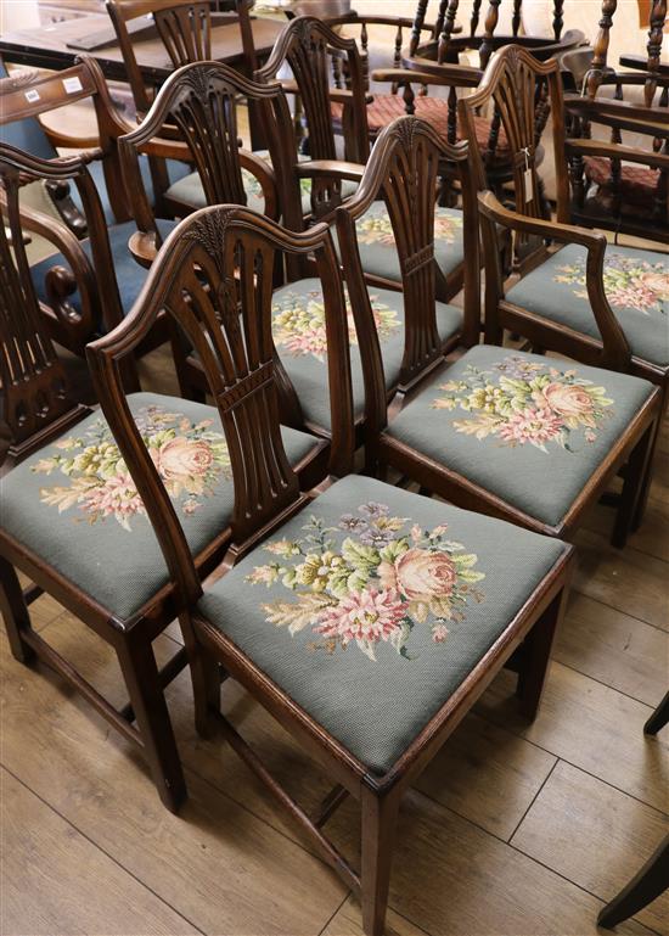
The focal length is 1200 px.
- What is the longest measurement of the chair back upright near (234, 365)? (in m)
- approximately 0.50 metres
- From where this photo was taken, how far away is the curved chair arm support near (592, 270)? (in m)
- approximately 1.94 metres
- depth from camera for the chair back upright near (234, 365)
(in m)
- approximately 1.52 metres
